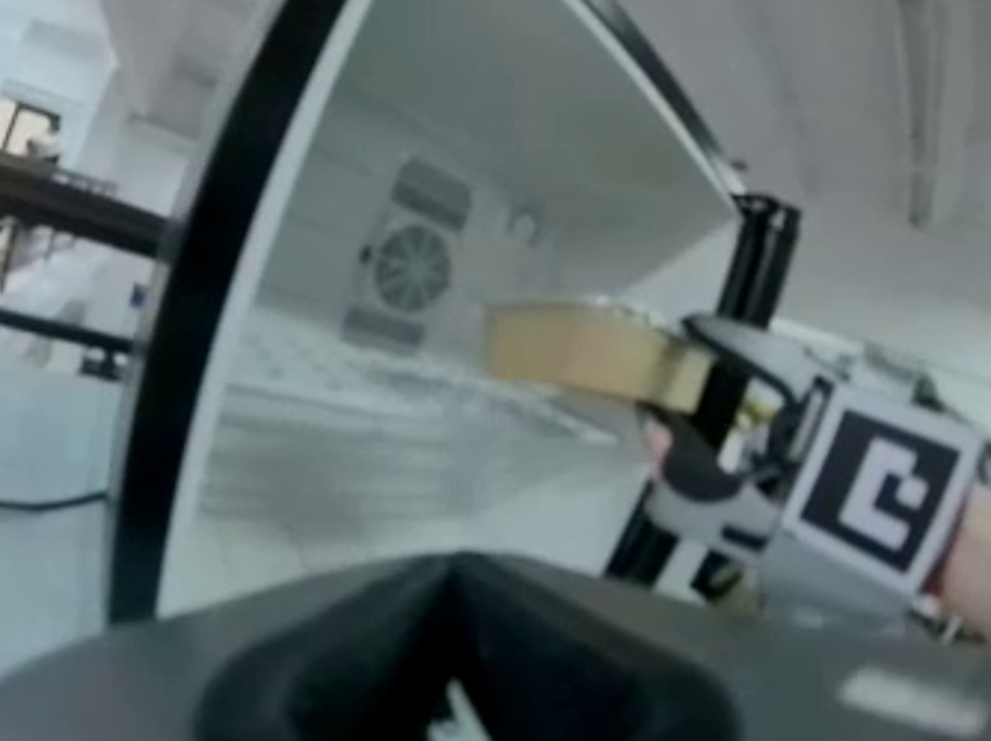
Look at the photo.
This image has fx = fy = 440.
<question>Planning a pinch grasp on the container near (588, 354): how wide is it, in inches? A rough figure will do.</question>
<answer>2in</answer>
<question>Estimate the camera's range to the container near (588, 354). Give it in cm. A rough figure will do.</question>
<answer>21cm</answer>
